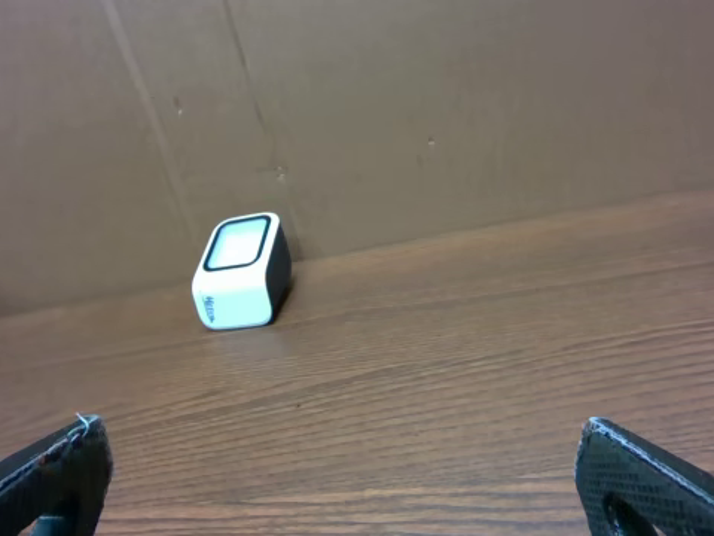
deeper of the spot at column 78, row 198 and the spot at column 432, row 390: The spot at column 78, row 198.
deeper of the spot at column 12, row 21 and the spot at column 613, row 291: The spot at column 12, row 21.
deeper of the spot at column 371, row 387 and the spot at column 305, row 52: The spot at column 305, row 52.
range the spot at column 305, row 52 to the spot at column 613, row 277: 16.1 inches.
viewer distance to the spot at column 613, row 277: 17.9 inches.
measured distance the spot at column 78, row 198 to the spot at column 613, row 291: 26.7 inches.
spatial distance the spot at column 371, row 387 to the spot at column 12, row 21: 24.4 inches.
